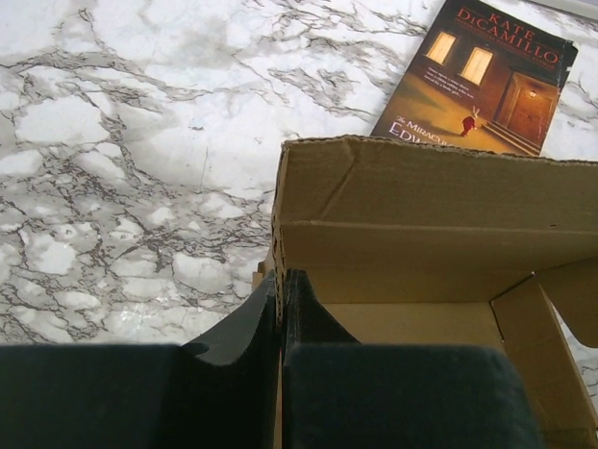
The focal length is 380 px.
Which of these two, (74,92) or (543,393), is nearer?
(543,393)

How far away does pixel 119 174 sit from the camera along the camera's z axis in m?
0.26

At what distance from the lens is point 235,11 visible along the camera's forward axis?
12.65 inches

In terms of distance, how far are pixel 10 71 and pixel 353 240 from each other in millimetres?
281

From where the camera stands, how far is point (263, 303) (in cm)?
10.4

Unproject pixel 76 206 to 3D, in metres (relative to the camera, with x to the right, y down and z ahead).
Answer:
(-0.148, -0.012, 0.251)

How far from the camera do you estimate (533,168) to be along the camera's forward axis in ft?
0.39

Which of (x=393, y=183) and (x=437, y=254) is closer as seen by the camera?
(x=393, y=183)

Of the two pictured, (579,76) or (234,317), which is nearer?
(234,317)

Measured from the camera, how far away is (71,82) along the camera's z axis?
277mm

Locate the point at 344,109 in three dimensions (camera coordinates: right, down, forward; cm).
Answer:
(3.7, -9.4, 31.0)

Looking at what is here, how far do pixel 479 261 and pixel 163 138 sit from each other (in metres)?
0.22

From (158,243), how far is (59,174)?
83 millimetres

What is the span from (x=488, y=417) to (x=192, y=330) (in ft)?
0.77

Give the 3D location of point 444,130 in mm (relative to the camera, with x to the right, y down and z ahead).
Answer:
(116, -75, 299)

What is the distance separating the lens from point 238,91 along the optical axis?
29.8 cm

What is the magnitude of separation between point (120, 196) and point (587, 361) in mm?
364

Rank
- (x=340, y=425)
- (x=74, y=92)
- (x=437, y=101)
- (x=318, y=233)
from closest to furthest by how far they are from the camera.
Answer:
(x=340, y=425)
(x=318, y=233)
(x=74, y=92)
(x=437, y=101)

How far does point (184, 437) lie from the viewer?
0.04 metres

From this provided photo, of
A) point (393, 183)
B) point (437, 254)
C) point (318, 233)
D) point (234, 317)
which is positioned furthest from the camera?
point (437, 254)

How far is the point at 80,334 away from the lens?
0.23 m

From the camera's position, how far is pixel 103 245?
0.25m

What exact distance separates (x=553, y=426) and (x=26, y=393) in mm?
262
